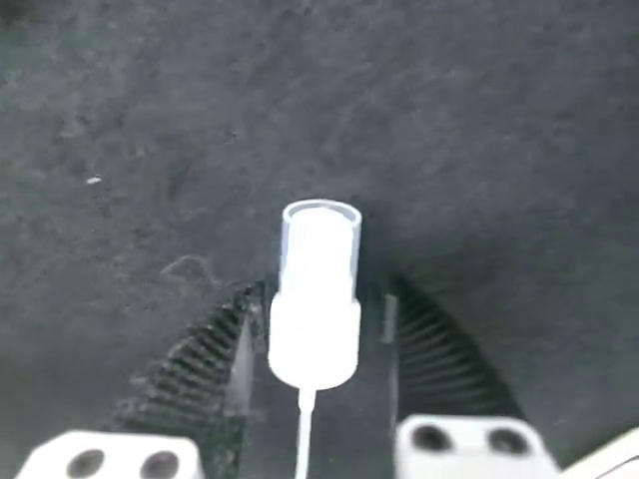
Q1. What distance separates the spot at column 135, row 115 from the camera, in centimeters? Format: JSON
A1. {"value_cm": 10.1}

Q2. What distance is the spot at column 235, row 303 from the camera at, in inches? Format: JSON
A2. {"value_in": 4.6}

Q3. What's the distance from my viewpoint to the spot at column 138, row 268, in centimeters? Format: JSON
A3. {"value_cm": 11.8}

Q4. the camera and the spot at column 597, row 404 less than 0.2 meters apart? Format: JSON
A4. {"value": true}

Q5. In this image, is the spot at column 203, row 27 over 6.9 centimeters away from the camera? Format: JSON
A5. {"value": true}

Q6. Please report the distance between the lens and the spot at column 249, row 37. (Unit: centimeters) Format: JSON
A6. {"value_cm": 9.3}

